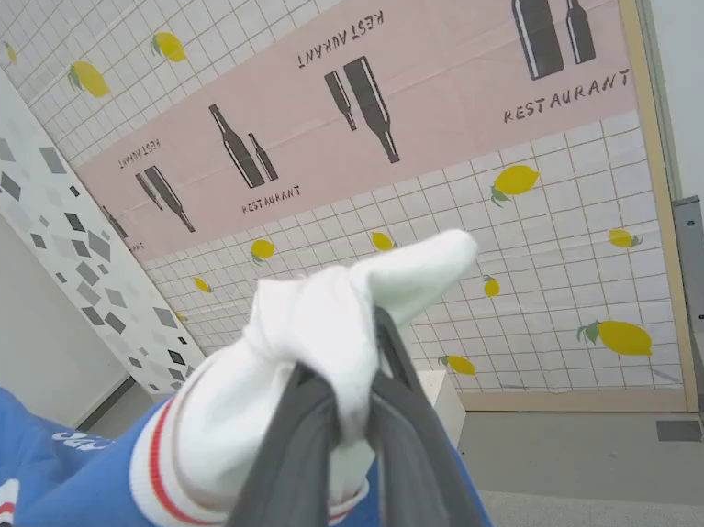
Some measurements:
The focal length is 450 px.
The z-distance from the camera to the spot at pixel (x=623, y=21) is 59.6cm.
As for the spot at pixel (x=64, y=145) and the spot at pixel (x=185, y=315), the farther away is the spot at pixel (x=185, y=315).
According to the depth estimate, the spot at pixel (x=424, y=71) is 72.6cm from the camera.
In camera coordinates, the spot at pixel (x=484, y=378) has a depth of 101.8cm.
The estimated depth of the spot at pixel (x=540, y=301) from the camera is 85.7cm.
